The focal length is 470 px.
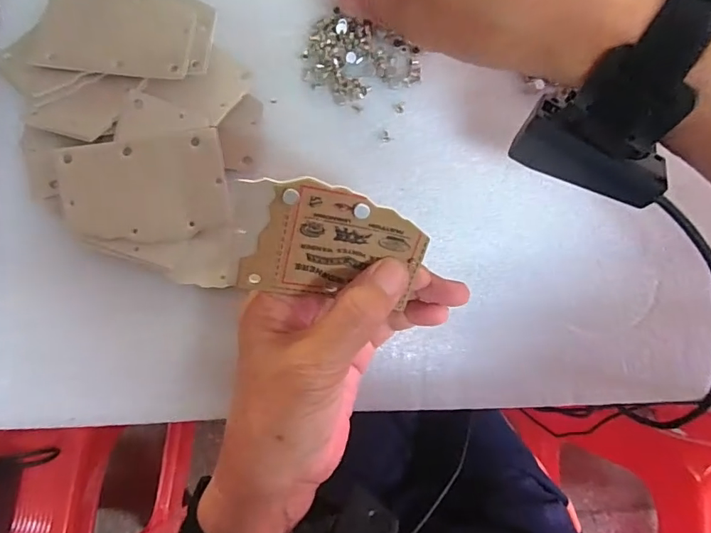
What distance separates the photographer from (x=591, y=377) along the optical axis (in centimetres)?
28.1

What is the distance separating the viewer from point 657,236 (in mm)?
295

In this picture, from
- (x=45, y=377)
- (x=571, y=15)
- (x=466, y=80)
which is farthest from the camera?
(x=466, y=80)

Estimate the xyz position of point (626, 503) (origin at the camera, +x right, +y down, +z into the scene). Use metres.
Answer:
(0.583, 0.512, 1.050)

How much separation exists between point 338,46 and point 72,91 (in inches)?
5.93

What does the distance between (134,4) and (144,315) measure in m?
0.170

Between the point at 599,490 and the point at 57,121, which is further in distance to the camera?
the point at 599,490

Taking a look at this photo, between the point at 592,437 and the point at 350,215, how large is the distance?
2.150 ft

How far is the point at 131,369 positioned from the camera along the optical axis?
247mm

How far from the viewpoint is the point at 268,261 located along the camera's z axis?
208mm

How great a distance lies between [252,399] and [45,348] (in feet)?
0.413

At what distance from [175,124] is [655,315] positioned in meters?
0.296

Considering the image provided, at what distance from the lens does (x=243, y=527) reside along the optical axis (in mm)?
206

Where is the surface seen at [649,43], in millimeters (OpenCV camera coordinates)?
(104, -79, 175)

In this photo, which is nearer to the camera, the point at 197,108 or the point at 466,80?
the point at 197,108

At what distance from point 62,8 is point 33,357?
0.191 metres

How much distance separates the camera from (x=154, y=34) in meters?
0.251

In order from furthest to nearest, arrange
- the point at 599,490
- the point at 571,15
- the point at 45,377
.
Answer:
the point at 599,490, the point at 45,377, the point at 571,15

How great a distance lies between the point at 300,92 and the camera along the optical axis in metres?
0.282

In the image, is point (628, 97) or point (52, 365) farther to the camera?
point (52, 365)

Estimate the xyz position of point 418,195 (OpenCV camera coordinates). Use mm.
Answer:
(36, -41, 280)

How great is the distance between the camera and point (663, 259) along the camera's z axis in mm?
294

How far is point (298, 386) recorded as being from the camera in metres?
0.193
